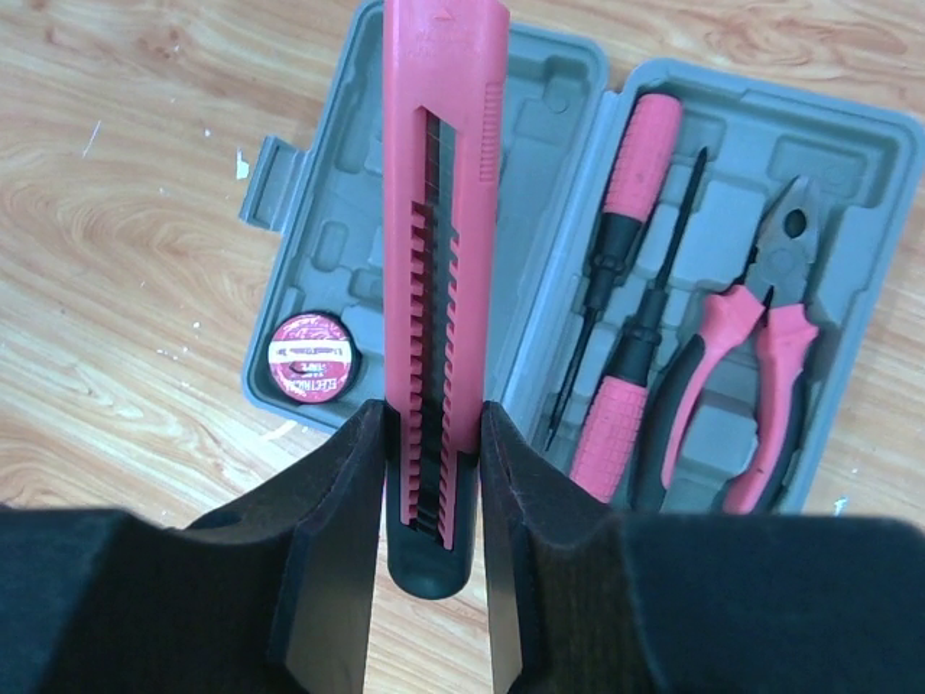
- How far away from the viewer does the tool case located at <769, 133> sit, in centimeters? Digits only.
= 24.3
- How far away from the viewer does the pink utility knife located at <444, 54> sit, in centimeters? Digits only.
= 10.0
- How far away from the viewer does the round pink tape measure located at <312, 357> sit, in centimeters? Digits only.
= 26.7
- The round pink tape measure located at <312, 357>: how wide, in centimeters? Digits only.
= 4.3
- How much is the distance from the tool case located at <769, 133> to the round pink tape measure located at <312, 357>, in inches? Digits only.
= 9.0
